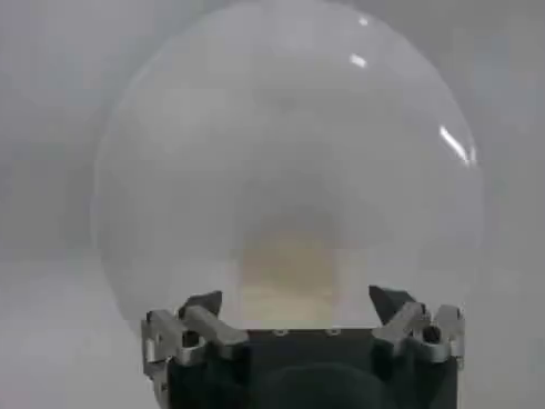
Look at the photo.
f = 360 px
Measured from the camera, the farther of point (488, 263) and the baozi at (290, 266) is point (488, 263).
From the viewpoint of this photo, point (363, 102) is two hundred ninety-nine millimetres away.
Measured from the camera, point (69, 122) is two hundred sixty millimetres away.
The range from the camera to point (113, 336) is two hundred sixty-eight millimetres.
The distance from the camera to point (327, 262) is three hundred one millimetres.
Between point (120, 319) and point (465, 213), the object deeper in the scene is point (465, 213).
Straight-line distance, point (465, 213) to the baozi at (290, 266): one hundred sixty-five millimetres.
